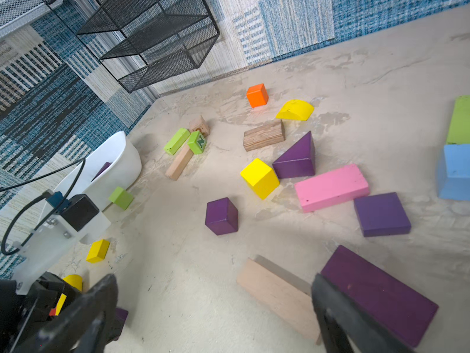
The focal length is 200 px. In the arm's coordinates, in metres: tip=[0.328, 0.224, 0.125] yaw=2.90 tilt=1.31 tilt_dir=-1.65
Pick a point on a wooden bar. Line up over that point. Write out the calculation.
Wooden bar: at (275, 294)
Spot straight below the gripper: (284, 332)
Error right in the image ≈ 0.003 m
Error up in the image ≈ 0.023 m
Image right, in the arm's axes = (cos(yaw), sin(yaw)) = (cos(2.90), sin(2.90)) = (-0.971, 0.239)
Image up, in the arm's axes = (-sin(yaw), cos(yaw)) = (-0.239, -0.971)
Move = error right × image right + error up × image up = 0.003 × (-0.971, 0.239) + 0.023 × (-0.239, -0.971) = (-0.008, -0.022) m
Target = tip + move = (0.328, 0.224) + (-0.008, -0.022) = (0.320, 0.202) m
Distance to move = √((-0.008)² + (-0.022)²) = 0.023 m
Lined up before moving (within 0.02 m)? 0.023 ≥ 0.02, so no
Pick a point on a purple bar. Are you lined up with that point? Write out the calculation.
Purple bar: at (378, 294)
Spot straight below the gripper: (284, 332)
Error right in the image ≈ 0.073 m
Error up in the image ≈ 0.014 m
Image right, in the arm's axes = (cos(yaw), sin(yaw)) = (cos(2.90), sin(2.90)) = (-0.971, 0.239)
Image up, in the arm's axes = (-sin(yaw), cos(yaw)) = (-0.239, -0.971)
Move = error right × image right + error up × image up = 0.073 × (-0.971, 0.239) + 0.014 × (-0.239, -0.971) = (-0.074, 0.004) m
Target = tip + move = (0.328, 0.224) + (-0.074, 0.004) = (0.254, 0.228) m
Distance to move = √((-0.074)² + 0.004²) = 0.074 m
Lined up (within 0.02 m)? 0.074 ≥ 0.02, so no
